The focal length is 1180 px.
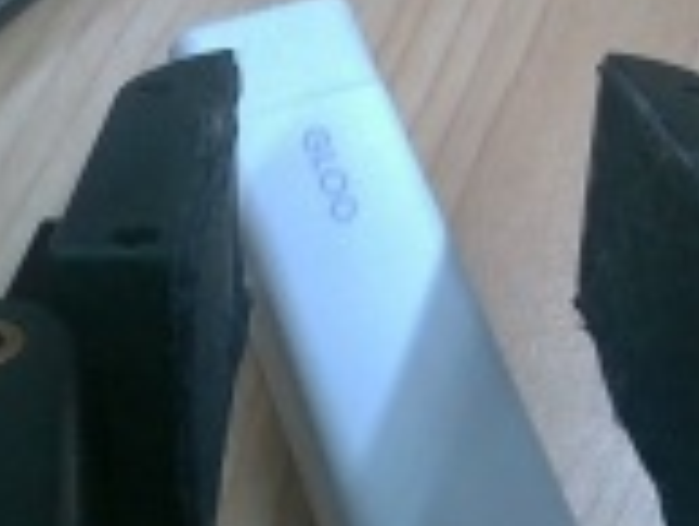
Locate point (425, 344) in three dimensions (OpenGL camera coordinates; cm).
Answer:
(0.7, -0.7, -10.9)

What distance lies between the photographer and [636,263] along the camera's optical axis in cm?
9.4

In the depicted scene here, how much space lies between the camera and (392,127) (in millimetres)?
117

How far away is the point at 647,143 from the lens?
9.2 centimetres

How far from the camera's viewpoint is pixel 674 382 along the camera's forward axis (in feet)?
0.288

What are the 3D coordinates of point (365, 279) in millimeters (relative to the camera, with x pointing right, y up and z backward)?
(1, -1, -111)

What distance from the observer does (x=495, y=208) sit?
0.137 meters

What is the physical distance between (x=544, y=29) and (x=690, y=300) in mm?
70

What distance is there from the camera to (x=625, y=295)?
0.320ft

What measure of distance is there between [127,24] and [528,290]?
0.188 ft

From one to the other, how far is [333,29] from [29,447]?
0.068 m

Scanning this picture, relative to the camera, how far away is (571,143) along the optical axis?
141 mm

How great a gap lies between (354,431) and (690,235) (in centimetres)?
3.7

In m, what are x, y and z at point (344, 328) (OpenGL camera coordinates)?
(-0.001, -0.006, -0.109)

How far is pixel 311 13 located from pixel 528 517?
0.176 ft

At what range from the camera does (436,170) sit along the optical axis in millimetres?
138

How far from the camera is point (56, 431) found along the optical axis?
65mm
